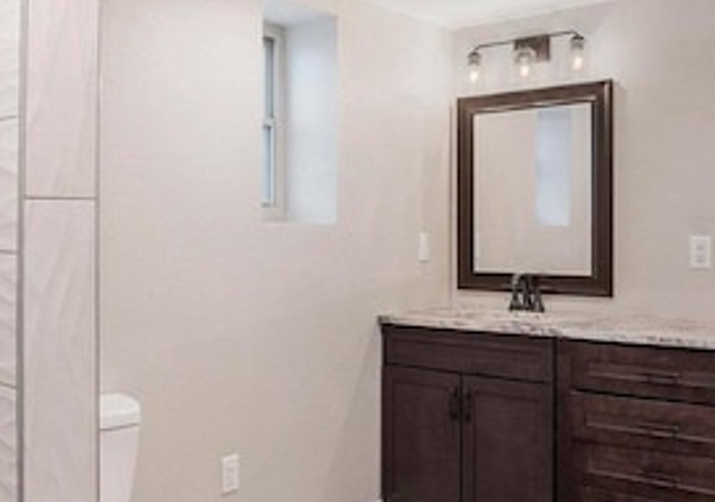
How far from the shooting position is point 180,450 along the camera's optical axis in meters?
2.72

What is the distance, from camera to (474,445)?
10.8 feet

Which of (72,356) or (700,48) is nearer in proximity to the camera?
(72,356)

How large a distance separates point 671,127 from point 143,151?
2.01 metres

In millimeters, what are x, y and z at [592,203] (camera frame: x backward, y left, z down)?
(-3551, -935, -189)

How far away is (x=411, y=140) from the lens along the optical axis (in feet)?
12.3

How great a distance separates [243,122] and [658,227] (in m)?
1.66

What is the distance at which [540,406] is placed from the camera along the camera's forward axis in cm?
313

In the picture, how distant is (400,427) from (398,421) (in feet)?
0.08

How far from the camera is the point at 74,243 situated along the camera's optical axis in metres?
1.42

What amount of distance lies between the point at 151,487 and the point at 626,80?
7.76 ft

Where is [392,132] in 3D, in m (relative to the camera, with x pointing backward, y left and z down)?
(-3.62, -0.14, -0.49)

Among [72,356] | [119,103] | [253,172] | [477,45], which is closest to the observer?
[72,356]

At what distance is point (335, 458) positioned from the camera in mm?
3333

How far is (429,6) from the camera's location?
3639mm

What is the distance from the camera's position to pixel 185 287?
2.74 meters

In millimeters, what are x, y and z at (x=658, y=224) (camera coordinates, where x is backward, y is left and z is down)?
(-3421, -1147, -100)

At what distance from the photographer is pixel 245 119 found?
9.70ft

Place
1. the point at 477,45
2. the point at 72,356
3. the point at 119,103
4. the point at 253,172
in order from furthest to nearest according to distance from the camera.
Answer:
the point at 477,45 > the point at 253,172 > the point at 119,103 > the point at 72,356

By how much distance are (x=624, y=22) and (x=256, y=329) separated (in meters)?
1.90

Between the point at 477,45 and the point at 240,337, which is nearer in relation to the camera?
the point at 240,337

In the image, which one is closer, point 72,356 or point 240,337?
point 72,356

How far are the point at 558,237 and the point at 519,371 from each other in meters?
0.71
